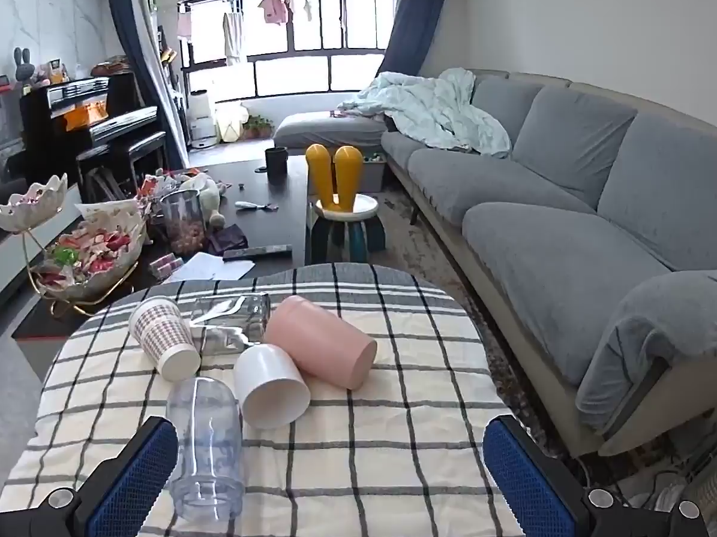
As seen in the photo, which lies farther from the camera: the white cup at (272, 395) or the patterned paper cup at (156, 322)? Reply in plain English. The patterned paper cup is the farther one.
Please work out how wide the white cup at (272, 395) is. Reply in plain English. It's about 2.5 inches across.
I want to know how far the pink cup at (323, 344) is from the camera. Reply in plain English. Estimated at 14.7 inches.
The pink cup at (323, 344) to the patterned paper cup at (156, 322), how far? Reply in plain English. ~7.9 inches
